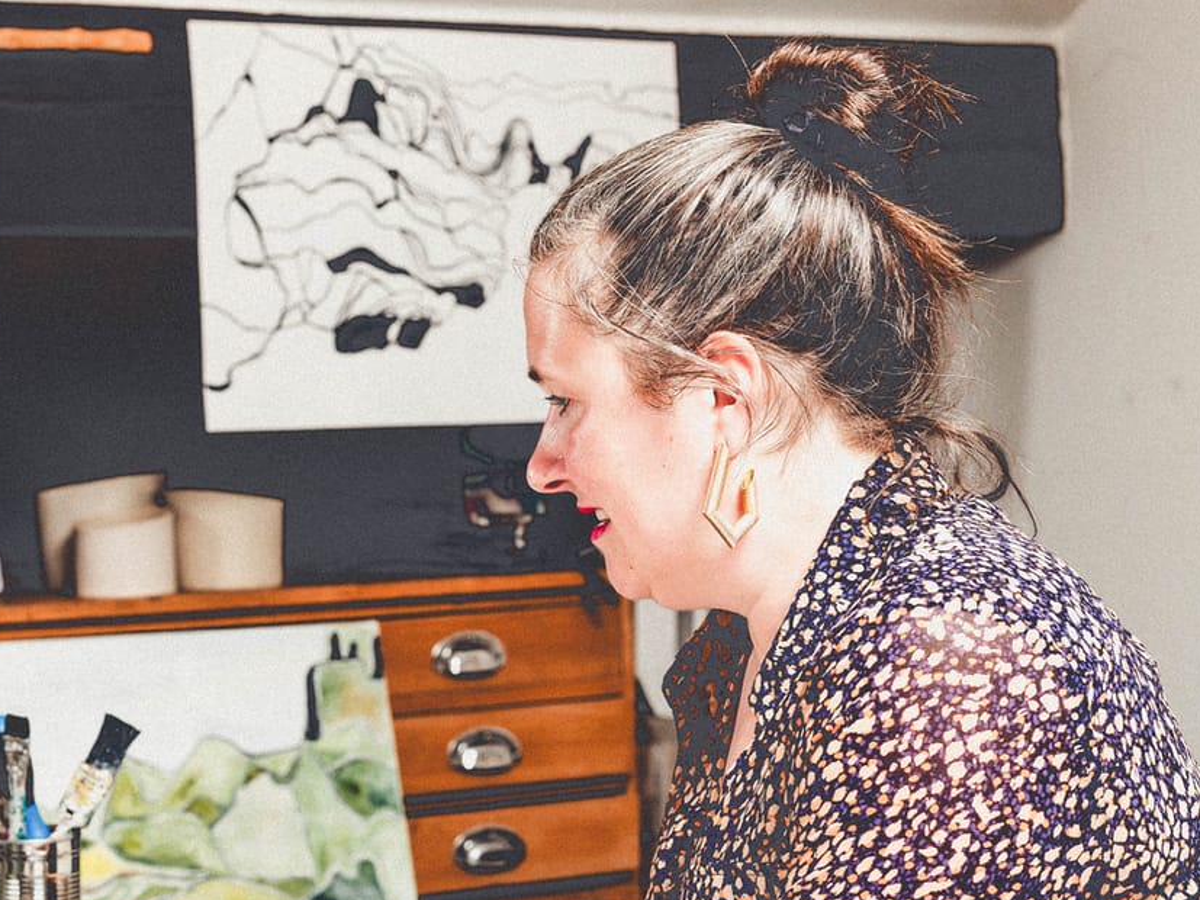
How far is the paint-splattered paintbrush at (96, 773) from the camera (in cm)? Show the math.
Edge pixels: (122, 718), (64, 833)
Real size parallel to the image plane ≈ 13.7 cm
Size in pixels = √((122 − 64)² + (833 − 718)²) = 129 px
Focal length ≈ 1570 px
Depth = focal length × real size / size in pixels = 1570 × 13.7 / 129 = 166.7 cm
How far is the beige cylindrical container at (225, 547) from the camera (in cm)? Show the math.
Edge pixels: (175, 540), (284, 540)
Real size parallel to the image plane ≈ 18.7 cm
Size in pixels = 284 − 175 = 109 px
Depth = focal length × real size / size in pixels = 1570 × 18.7 / 109 = 269.3 cm
